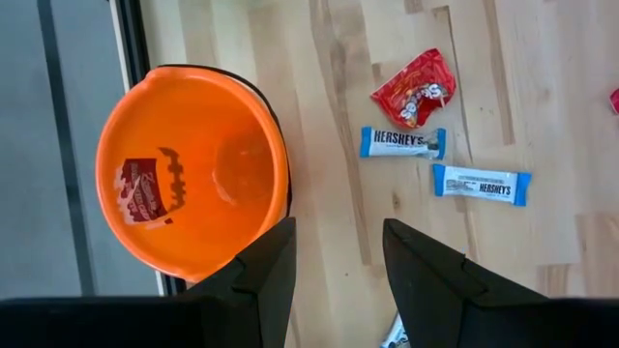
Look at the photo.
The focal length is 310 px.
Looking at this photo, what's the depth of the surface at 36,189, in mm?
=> 1475 mm
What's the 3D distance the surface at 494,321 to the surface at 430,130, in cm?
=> 30.7 cm
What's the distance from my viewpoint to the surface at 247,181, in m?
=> 0.370 m
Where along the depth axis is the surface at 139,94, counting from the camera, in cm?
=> 25.1 cm
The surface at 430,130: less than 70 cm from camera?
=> yep
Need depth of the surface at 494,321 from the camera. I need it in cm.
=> 5.2 cm
